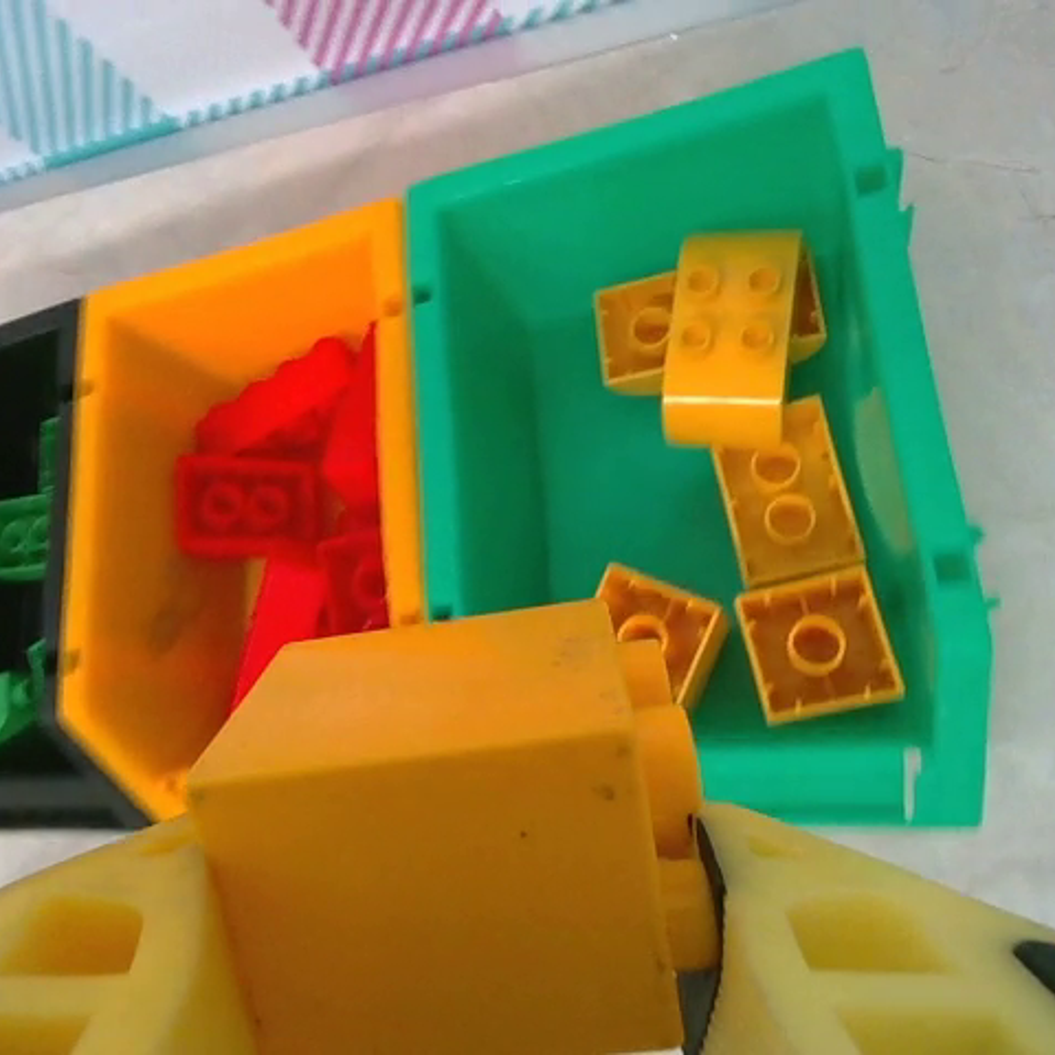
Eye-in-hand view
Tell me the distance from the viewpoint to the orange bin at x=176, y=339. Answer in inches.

Roughly 11.8 inches from the viewpoint.

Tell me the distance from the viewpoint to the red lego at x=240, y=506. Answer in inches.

Roughly 12.0 inches from the viewpoint.

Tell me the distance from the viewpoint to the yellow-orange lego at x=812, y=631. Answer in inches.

Roughly 8.4 inches from the viewpoint.

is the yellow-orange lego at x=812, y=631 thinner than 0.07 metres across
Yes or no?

Yes.

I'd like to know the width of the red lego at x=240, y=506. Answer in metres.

My estimate is 0.048 metres.

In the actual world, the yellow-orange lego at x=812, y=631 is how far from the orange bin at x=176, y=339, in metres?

~0.224 metres

